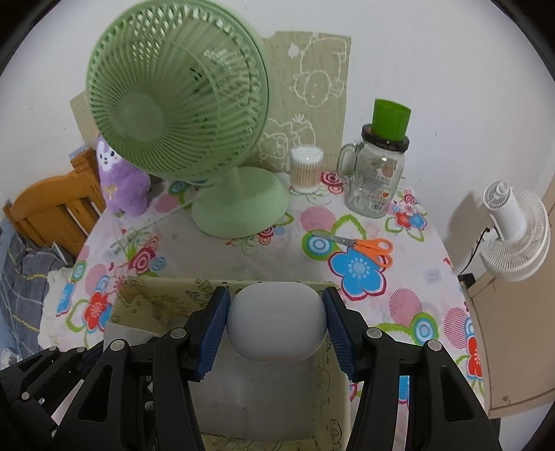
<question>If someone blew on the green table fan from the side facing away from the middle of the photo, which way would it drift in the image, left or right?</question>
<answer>right</answer>
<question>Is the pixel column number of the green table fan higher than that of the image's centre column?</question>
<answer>no</answer>
